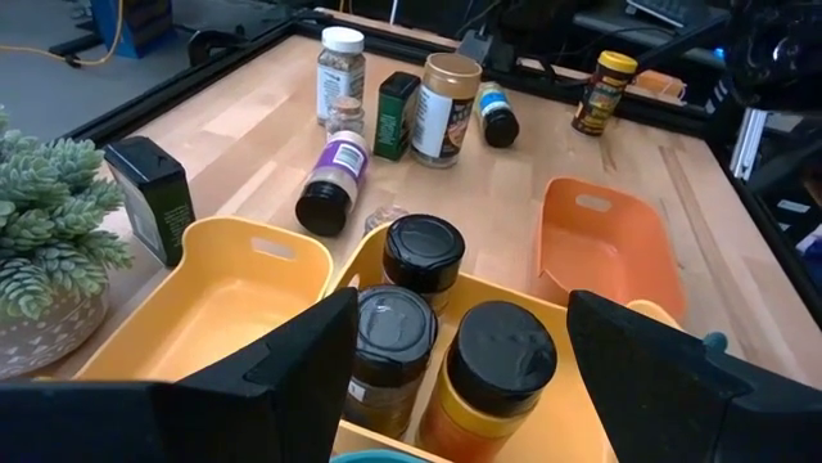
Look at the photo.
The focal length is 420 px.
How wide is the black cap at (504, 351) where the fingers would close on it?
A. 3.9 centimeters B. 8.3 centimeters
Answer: A
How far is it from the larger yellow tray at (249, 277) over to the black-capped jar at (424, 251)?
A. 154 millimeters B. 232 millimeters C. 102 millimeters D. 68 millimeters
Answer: A
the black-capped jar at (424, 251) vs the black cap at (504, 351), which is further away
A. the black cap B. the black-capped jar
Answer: B
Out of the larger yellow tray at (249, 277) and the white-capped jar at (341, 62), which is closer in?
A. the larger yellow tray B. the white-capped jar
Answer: A
